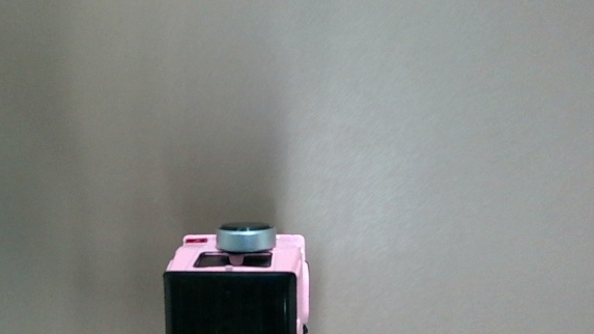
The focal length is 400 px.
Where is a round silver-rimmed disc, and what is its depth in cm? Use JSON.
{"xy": [235, 237], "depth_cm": 13.0}
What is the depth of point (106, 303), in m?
0.215
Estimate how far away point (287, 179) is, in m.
0.204
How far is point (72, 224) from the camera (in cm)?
21.0
